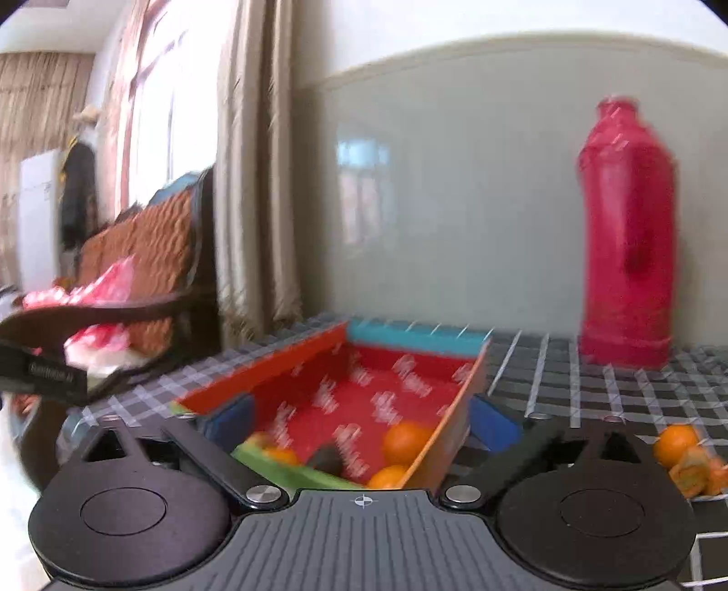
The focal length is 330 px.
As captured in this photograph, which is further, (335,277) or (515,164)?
(335,277)

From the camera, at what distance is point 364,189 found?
638 millimetres

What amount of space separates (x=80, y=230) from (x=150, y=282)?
127.1 cm

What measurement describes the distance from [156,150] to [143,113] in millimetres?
395

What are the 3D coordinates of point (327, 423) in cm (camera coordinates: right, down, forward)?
(-3.1, 9.3, 27.8)

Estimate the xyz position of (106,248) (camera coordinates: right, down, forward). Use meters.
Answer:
(-1.170, -0.299, 1.202)

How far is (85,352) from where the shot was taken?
0.729 metres

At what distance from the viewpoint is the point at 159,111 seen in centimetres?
120.1

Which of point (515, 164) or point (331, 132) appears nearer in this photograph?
point (515, 164)

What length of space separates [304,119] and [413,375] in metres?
0.638

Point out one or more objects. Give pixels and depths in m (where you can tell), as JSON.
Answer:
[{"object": "red-lined fabric box", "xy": [410, 339], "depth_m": 0.349}, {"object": "tall red thermos", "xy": [628, 237], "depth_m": 0.286}, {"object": "dark brown fruit", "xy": [326, 458]}]

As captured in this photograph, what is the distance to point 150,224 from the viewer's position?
88.8 cm

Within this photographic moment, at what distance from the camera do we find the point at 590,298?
380 mm

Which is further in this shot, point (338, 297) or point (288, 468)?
point (338, 297)

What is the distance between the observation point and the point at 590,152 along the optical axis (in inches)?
12.75

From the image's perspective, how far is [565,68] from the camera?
38.8 cm

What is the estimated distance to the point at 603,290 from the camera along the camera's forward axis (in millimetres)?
349

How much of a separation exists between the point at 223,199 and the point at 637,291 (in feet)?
2.410
